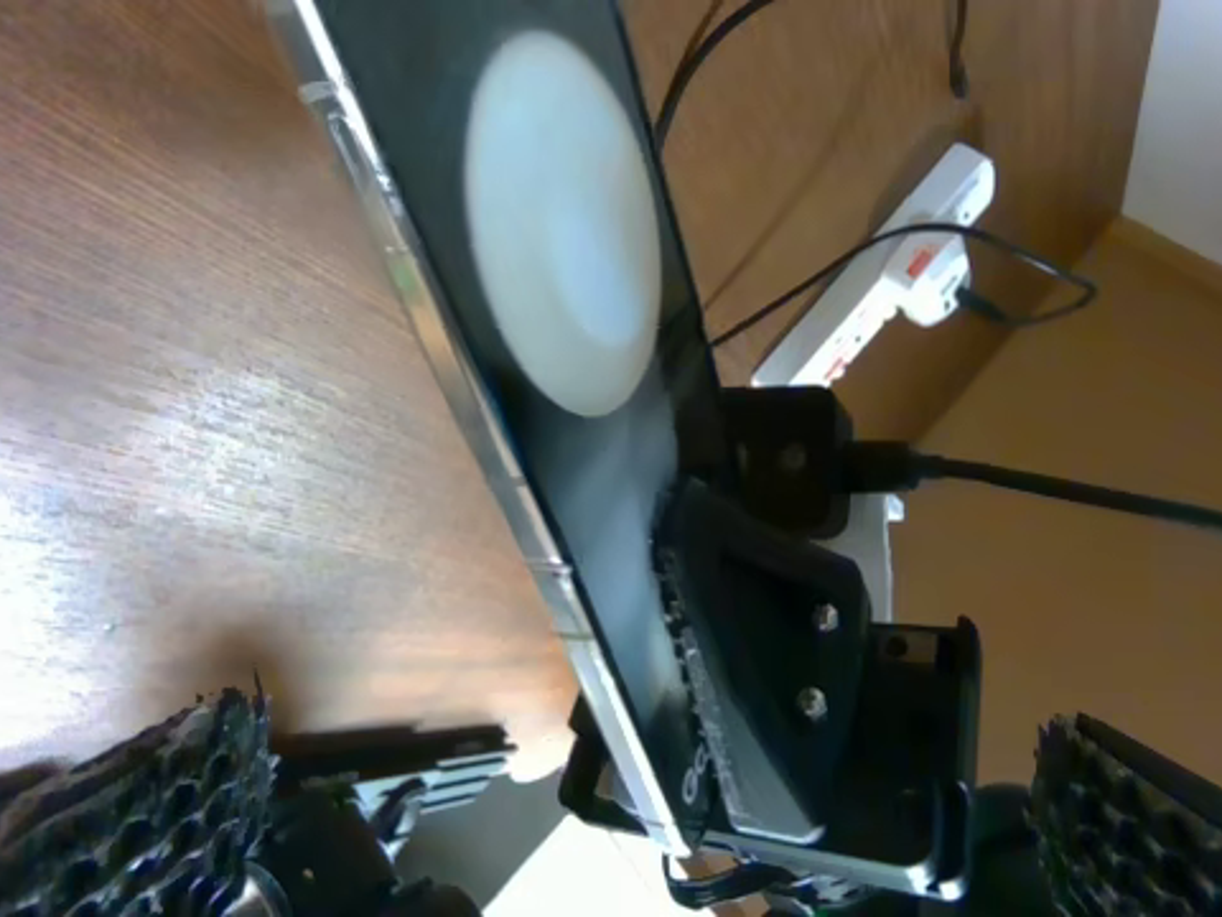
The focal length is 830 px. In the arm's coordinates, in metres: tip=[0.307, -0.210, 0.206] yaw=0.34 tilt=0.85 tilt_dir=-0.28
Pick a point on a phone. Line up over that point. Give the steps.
Phone: pixel (553, 281)
Where the gripper would land: (40, 60)
Gap right in the image ≈ 0.030 m
Gap up in the image ≈ 0.018 m (as if seen from straight overhead; perspective puts the point's pixel below the landing spot)
Image right, in the arm's axes = (cos(yaw), sin(yaw)) = (cos(0.34), sin(0.34)) = (0.943, 0.333)
Image up, in the arm's axes = (-sin(yaw), cos(yaw)) = (-0.333, 0.943)
Move = gap right × image right + gap up × image up = 0.030 × (0.943, 0.333) + 0.018 × (-0.333, 0.943) = (0.022, 0.027) m
Goal = tip + move = (0.307, -0.210) + (0.022, 0.027) = (0.329, -0.183) m
Distance to move = √(0.022² + 0.027²) = 0.035 m
Already lined up (within 0.02 m)? 0.035 ≥ 0.02, so no
